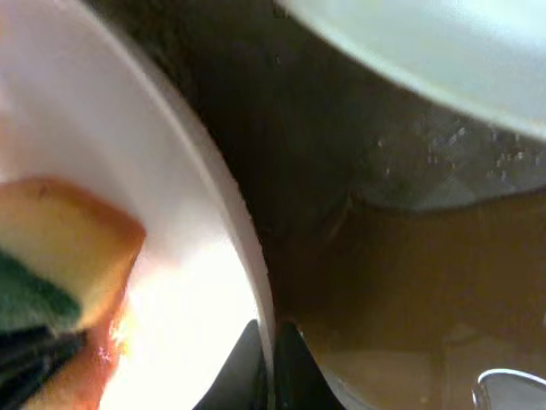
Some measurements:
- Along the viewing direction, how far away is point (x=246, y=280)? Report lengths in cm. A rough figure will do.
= 10
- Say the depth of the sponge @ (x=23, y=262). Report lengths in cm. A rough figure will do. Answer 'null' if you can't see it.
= 9
